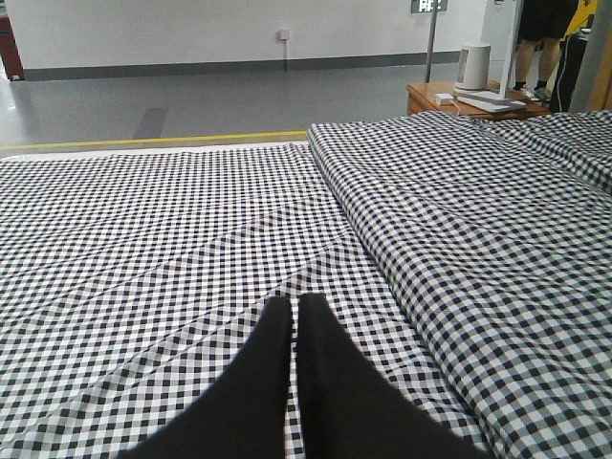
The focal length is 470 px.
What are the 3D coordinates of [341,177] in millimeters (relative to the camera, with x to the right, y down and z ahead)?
(108, -76, 1119)

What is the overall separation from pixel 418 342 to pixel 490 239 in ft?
0.765

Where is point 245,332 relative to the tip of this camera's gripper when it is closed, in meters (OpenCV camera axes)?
(-0.081, 0.164, 0.629)

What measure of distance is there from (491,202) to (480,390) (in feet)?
1.531

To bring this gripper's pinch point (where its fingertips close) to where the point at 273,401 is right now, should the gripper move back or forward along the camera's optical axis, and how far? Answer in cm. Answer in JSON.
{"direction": "back", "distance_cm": 4.8}

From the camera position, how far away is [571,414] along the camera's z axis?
1.671 feet

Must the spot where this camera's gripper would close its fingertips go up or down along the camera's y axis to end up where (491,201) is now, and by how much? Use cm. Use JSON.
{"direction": "up", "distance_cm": 4.7}

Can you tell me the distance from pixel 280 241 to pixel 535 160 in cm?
62.5

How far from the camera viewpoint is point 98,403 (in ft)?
2.077

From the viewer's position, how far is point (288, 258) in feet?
3.076

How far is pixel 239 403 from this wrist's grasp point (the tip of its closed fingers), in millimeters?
50

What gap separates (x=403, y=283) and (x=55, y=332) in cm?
56.3

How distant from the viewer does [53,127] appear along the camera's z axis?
3.371 m

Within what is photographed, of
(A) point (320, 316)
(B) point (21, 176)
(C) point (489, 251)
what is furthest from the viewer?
(B) point (21, 176)

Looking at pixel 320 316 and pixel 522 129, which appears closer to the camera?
pixel 320 316

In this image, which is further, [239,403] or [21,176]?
[21,176]

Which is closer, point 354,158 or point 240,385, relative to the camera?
point 240,385

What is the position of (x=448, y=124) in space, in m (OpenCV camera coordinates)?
(0.433, -0.241, 1.350)

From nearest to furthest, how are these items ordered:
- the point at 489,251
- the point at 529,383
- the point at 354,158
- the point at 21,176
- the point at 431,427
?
the point at 431,427 → the point at 529,383 → the point at 489,251 → the point at 354,158 → the point at 21,176

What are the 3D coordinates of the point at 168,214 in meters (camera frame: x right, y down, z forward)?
(-0.297, 0.012, 1.105)

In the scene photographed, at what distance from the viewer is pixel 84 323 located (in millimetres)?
777

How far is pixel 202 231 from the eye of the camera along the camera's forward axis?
1.032 meters

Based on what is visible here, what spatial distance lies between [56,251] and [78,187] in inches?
12.44

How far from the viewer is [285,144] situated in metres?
1.500

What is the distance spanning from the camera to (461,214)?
2.999 ft

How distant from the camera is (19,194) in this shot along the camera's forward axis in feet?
3.994

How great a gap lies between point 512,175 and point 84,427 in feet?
3.056
